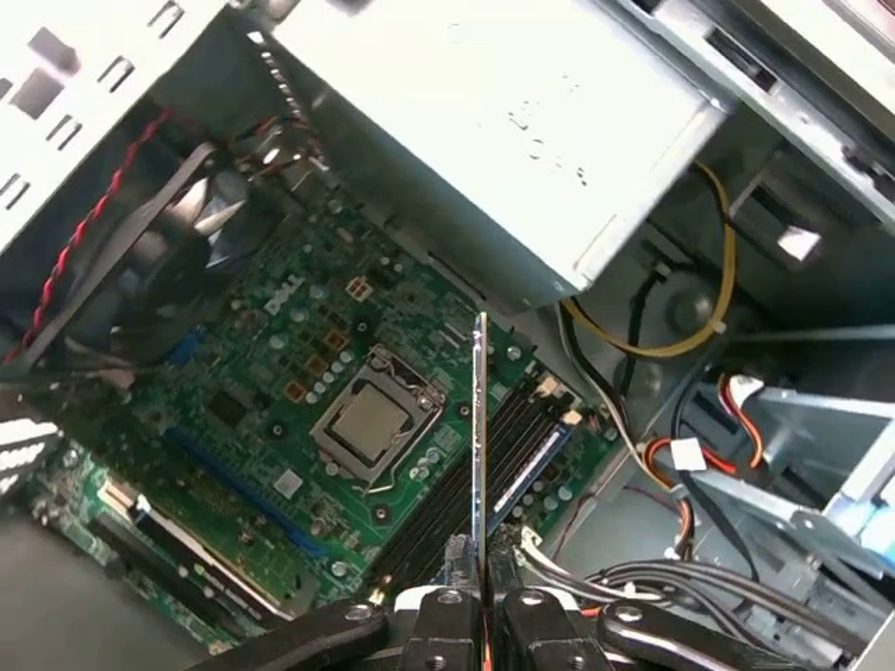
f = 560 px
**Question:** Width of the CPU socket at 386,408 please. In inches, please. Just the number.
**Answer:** 2.0

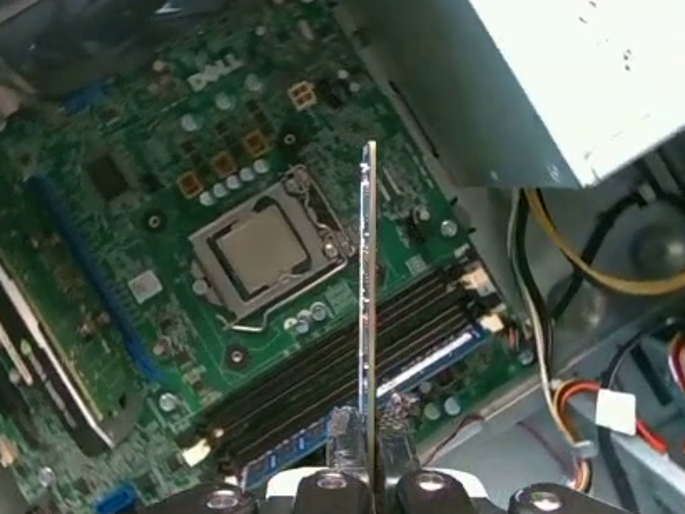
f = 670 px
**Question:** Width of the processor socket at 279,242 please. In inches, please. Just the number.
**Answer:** 2.6

